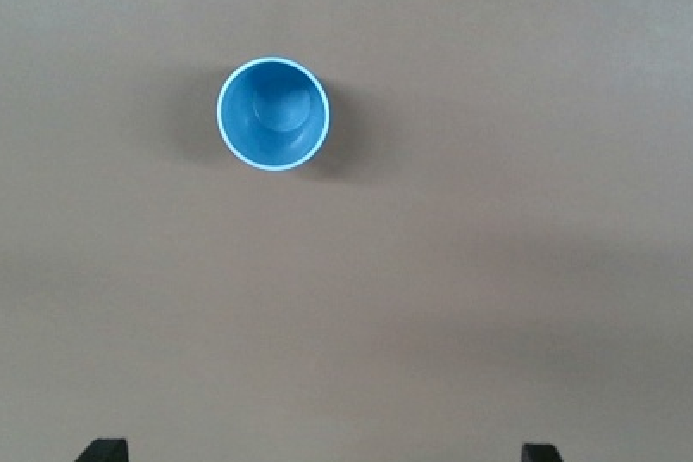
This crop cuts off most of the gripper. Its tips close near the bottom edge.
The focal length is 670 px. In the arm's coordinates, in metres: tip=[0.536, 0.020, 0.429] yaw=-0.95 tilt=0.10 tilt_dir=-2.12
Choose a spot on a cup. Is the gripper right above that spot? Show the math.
Cup: pixel (273, 104)
Where the gripper would land: (337, 179)
Gap right in the image: about -0.052 m
Gap up in the image: about 0.067 m
Image right, in the arm's axes = (cos(yaw), sin(yaw)) = (cos(-0.95), sin(-0.95)) = (0.582, -0.813)
Image up, in the arm's axes = (-sin(yaw), cos(yaw)) = (0.813, 0.582)
Move = gap right * image right + gap up * image up = -0.052 * (0.582, -0.813) + 0.067 * (0.813, 0.582) = (0.024, 0.081) m
Target = tip + move = (0.536, 0.020) + (0.024, 0.081) = (0.560, 0.101) m
Length of the move = sqrt(0.024^2 + 0.081^2) = 0.084 m
Lined up (within 0.02 m)? 0.084 >= 0.02, so no
